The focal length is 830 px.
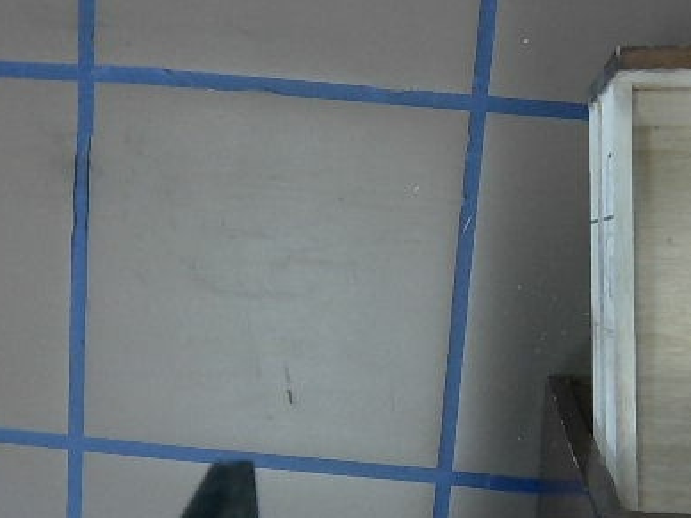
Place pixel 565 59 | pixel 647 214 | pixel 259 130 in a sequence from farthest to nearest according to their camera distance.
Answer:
pixel 259 130, pixel 565 59, pixel 647 214

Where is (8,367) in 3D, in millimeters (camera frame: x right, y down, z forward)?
(-214, 70, 560)

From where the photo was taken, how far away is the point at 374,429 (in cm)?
52.8

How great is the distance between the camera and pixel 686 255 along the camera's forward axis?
375mm

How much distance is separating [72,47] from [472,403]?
0.328 metres

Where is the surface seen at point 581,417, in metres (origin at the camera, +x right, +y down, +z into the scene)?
(0.123, 0.083, 0.425)

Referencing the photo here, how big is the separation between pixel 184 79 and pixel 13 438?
0.846 ft

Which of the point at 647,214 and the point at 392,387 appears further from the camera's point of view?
the point at 392,387

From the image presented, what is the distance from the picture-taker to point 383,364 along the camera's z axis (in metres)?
0.522

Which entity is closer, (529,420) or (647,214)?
(647,214)

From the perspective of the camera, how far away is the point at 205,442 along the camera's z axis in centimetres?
54.6

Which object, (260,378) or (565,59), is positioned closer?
(565,59)

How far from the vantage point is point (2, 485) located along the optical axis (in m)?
0.571

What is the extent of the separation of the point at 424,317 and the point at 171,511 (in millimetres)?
209

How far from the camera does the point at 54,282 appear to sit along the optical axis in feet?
1.799

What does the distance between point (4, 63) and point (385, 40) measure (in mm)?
233

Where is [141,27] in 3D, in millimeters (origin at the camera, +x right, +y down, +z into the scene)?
(-121, -139, 520)

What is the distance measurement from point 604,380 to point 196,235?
276 millimetres

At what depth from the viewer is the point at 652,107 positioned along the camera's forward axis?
1.181 feet

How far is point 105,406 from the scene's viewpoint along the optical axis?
1.816ft

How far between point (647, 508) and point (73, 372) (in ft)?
1.189

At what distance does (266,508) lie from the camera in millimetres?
545

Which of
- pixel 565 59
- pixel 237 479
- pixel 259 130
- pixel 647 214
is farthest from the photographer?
pixel 259 130
